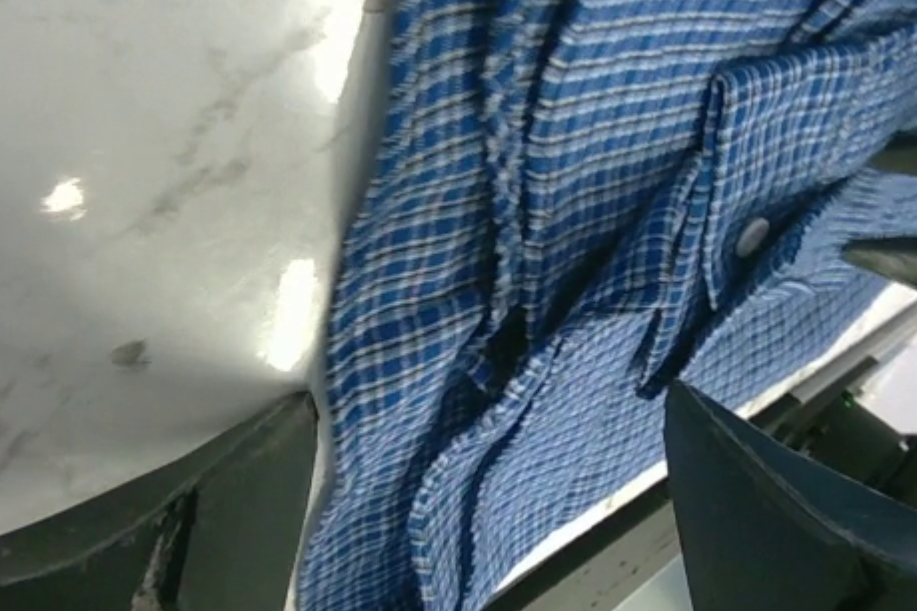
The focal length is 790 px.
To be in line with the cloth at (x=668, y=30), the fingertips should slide 34 mm to the right.
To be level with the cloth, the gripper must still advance 50 mm.
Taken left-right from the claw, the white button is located 79 mm to the right.
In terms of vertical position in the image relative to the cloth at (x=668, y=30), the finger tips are further down.
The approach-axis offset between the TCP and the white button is 82 mm.
